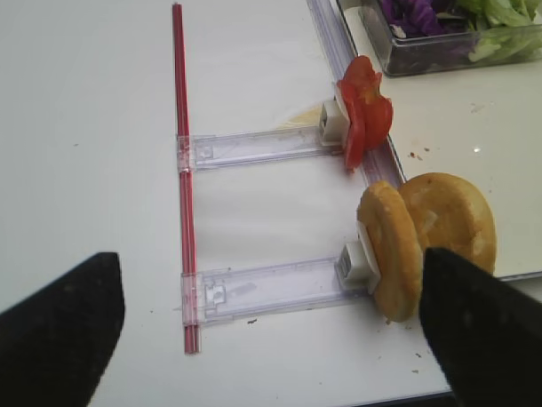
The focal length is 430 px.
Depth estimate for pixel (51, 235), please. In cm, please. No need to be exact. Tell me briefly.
Roughly 36 cm.
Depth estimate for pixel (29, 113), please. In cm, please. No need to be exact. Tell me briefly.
Roughly 43 cm.
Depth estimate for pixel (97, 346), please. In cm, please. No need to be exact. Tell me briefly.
Roughly 10 cm.
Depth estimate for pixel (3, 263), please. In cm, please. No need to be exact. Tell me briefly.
Roughly 35 cm.
